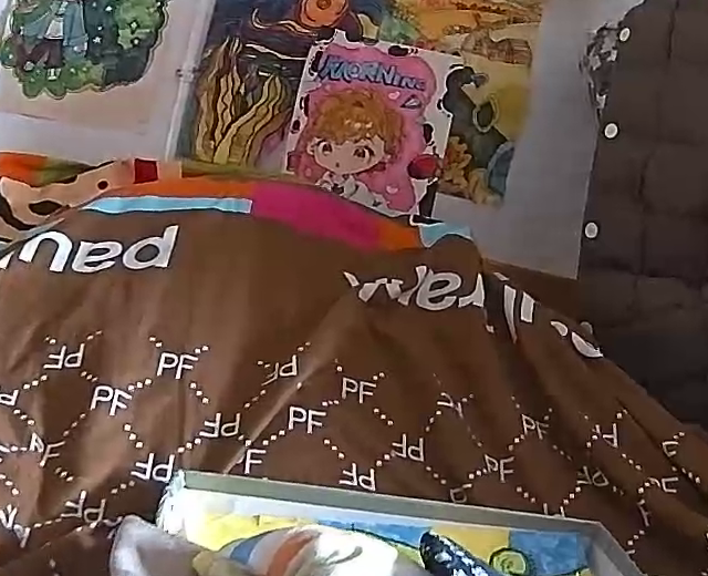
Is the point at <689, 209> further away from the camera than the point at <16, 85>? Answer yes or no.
No
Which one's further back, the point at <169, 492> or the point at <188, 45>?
The point at <188, 45>
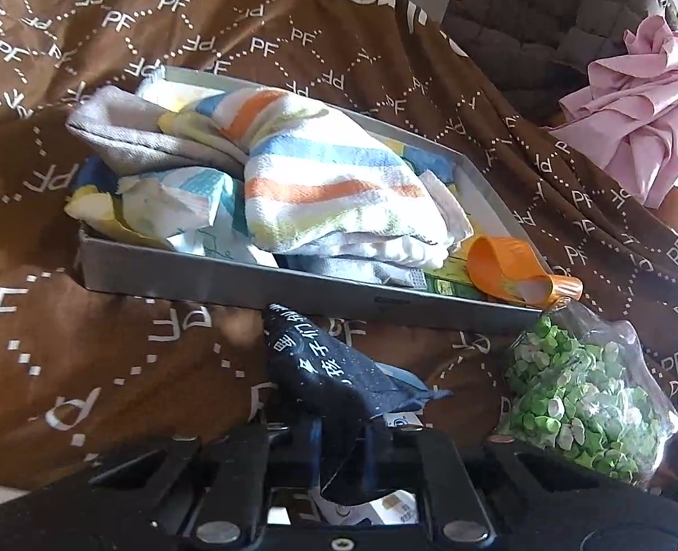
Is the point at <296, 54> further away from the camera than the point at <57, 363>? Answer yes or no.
Yes
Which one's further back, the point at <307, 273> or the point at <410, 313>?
The point at <410, 313>
